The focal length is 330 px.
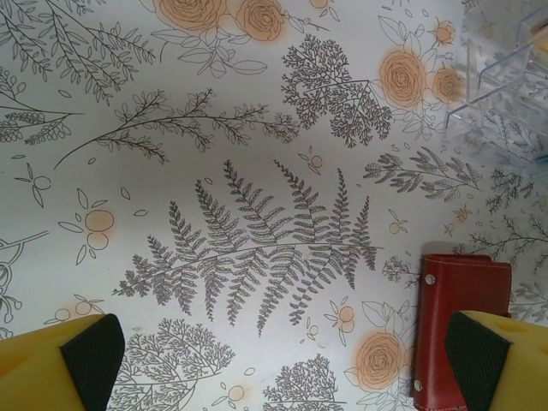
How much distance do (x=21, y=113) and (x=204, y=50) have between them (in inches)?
3.71

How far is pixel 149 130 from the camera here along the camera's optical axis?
0.17 metres

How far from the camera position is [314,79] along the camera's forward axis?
20.7 cm

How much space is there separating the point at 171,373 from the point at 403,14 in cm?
27.2

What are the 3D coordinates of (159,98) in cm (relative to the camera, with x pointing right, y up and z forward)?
(-6.2, 5.6, 17.5)

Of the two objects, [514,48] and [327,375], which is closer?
[327,375]

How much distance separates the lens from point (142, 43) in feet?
0.56

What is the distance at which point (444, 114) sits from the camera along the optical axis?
0.804 ft

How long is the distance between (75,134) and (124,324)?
0.10 meters

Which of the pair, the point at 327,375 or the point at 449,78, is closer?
the point at 327,375

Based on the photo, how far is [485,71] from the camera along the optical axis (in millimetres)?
259

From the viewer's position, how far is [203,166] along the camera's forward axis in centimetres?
18.3

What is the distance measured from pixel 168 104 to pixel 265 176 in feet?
0.22

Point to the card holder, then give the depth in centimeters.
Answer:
(458,284), 22.4 centimeters

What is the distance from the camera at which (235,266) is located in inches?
7.46

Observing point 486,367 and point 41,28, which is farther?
point 41,28

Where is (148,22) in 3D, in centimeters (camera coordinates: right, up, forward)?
(-6.7, 9.6, 17.3)

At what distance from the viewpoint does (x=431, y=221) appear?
0.790ft
